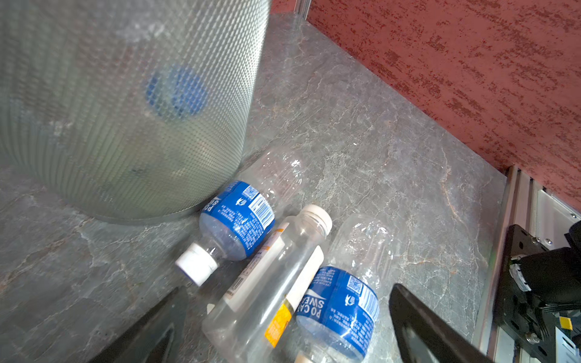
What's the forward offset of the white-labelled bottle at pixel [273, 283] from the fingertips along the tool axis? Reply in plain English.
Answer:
Along the tool axis, the white-labelled bottle at pixel [273, 283] sits beyond the tool tip by 0.056 m.
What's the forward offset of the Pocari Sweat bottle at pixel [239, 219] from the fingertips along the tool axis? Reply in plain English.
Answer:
Along the tool axis, the Pocari Sweat bottle at pixel [239, 219] sits beyond the tool tip by 0.089 m.
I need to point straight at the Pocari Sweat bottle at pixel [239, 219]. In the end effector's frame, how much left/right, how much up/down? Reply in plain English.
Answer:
The alignment correction needed for the Pocari Sweat bottle at pixel [239, 219] in the tool frame is 0.042 m to the left and 0.024 m down.
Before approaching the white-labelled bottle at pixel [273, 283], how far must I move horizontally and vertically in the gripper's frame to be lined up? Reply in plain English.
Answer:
The in-plane displacement from the gripper axis to the white-labelled bottle at pixel [273, 283] amounts to 0.011 m to the left and 0.062 m down.
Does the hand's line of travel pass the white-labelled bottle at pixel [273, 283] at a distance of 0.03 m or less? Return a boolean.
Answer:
false
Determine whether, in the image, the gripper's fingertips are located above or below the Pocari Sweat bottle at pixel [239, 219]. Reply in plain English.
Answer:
In the image, the gripper's fingertips are below the Pocari Sweat bottle at pixel [239, 219].
